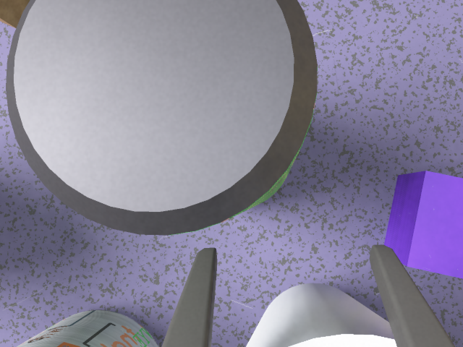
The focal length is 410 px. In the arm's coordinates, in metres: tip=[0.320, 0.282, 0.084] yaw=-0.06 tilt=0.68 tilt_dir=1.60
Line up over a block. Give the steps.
Block: at (454, 226)
Going straight down, the gripper lands at: (286, 224)
Offset right in the picture ≈ 0.063 m
Offset up in the picture ≈ 0.002 m
Picture right, in the arm's axes = (cos(yaw), sin(yaw)) = (cos(-0.06), sin(-0.06)) = (0.998, -0.060)
Picture up, in the arm's axes = (-sin(yaw), cos(yaw)) = (0.060, 0.998)
Move = offset right × picture right + offset up × picture up = 0.063 × (0.998, -0.060) + 0.002 × (0.060, 0.998) = (0.063, -0.002) m
Target = tip + move = (0.320, 0.282) + (0.063, -0.002) = (0.383, 0.280) m
Length of the move = √(0.063² + (-0.002)²) = 0.063 m
Already lined up (within 0.02 m)? 0.063 ≥ 0.02, so no
